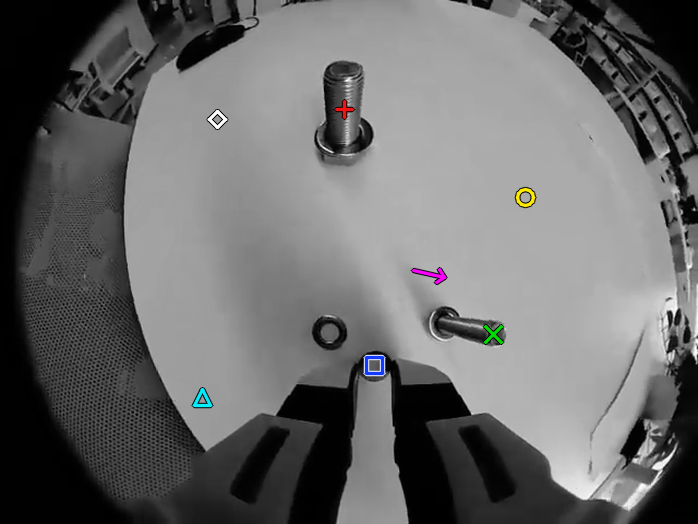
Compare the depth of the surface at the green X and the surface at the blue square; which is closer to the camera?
The surface at the green X.
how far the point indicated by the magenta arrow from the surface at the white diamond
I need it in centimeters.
22.4 cm.
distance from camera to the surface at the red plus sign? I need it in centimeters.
9.8 cm.
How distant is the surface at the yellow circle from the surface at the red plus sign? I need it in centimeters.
15.1 cm.
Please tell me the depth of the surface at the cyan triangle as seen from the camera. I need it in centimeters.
10.9 cm.
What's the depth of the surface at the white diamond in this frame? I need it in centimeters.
14.4 cm.
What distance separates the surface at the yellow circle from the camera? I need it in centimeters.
14.9 cm.
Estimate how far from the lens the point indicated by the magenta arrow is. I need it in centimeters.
13.3 cm.
